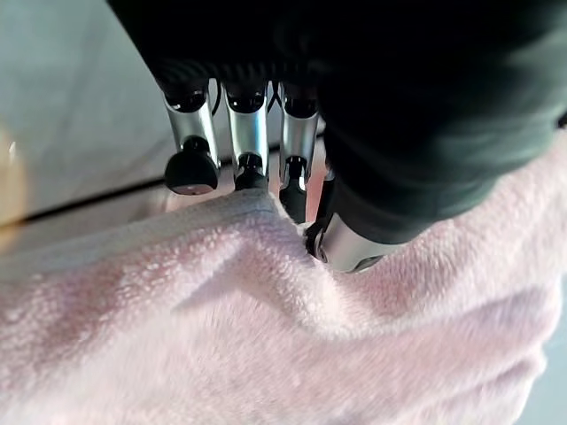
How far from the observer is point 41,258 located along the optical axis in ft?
0.536

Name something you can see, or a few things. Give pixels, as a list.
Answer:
- cloth [266, 337]

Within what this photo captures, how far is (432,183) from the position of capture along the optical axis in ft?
0.253

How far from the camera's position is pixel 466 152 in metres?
0.066

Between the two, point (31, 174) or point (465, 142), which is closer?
point (465, 142)

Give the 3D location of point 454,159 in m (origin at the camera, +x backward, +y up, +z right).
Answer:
(-0.067, 0.017, 0.040)

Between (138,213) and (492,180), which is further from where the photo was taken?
(138,213)

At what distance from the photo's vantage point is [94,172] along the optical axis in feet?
0.714

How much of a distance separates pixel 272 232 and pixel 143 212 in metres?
0.149

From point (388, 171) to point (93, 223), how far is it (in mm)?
257

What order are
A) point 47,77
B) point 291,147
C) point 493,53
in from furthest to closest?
point 47,77
point 291,147
point 493,53

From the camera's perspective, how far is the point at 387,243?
0.100 meters

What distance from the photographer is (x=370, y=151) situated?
2.50 inches

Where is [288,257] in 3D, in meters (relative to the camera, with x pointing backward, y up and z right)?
(-0.143, -0.015, -0.001)

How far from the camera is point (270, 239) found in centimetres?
14.3

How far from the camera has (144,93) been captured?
198 mm

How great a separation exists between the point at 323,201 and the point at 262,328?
0.284 ft

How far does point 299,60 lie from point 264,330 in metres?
0.143
